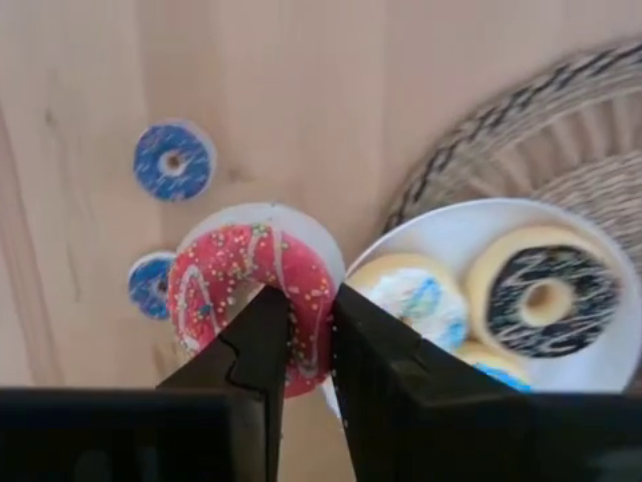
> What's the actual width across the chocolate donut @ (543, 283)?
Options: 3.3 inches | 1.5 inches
3.3 inches
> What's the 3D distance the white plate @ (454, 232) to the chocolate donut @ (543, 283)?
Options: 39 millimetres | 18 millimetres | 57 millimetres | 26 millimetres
57 millimetres
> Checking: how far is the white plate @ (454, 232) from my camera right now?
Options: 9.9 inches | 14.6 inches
9.9 inches
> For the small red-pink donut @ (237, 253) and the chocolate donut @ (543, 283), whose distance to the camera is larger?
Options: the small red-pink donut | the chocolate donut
the chocolate donut
